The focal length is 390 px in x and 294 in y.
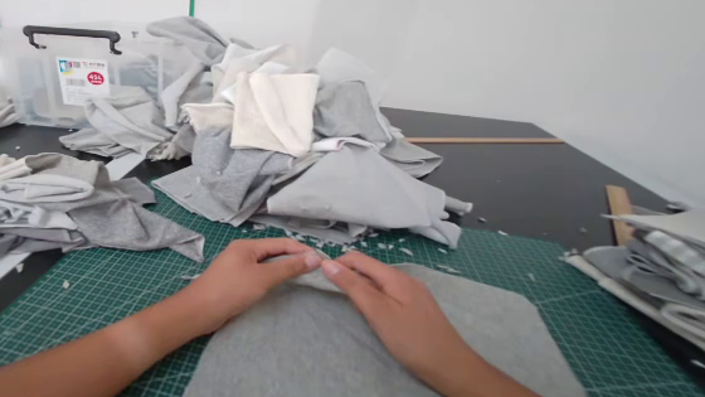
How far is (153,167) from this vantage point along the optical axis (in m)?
0.660

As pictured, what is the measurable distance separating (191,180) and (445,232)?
0.371 metres

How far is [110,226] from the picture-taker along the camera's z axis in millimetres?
427

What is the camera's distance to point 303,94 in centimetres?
55.0

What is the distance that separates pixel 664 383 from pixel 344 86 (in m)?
0.537

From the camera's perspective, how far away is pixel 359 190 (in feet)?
1.746

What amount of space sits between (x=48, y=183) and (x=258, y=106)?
312 mm

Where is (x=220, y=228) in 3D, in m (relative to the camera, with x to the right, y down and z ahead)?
(-0.173, 0.055, 0.512)

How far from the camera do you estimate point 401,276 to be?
40.1 cm

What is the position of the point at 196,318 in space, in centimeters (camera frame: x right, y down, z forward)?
(-12.6, 13.0, 32.3)

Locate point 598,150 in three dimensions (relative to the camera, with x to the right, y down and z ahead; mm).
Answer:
(627, -190, 1254)

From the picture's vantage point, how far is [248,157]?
1.577 feet

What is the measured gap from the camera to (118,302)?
37.2 cm

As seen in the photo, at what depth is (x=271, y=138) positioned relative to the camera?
49.8cm

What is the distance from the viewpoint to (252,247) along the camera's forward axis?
15.82 inches
